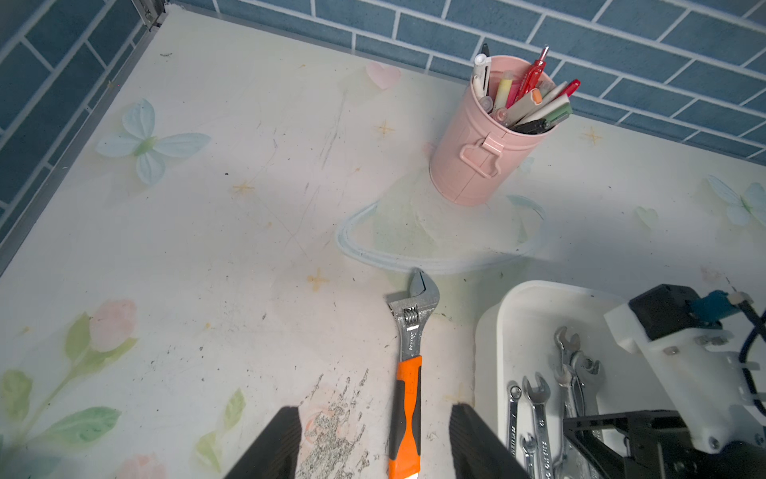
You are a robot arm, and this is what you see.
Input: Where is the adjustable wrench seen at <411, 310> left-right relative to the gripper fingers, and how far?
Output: The lateral offset of the adjustable wrench seen at <411, 310> from the gripper fingertips is 3.7 cm right.
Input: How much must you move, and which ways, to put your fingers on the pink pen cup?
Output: Relative to the gripper's fingertips, the pink pen cup is positioned 10.5 cm right, 5.1 cm up and 21.9 cm forward.
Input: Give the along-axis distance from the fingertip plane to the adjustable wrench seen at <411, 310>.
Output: The adjustable wrench seen at <411, 310> lies ahead of the gripper tips, along the gripper axis, by 16.3 cm.
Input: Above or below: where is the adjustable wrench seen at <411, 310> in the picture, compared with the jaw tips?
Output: The adjustable wrench seen at <411, 310> appears above the jaw tips in the picture.
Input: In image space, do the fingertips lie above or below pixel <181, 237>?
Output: The fingertips appear below pixel <181, 237> in the photo.
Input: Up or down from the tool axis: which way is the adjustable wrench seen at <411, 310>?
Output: To aim directly at the adjustable wrench seen at <411, 310>, the end effector must shift, in its own frame, down.
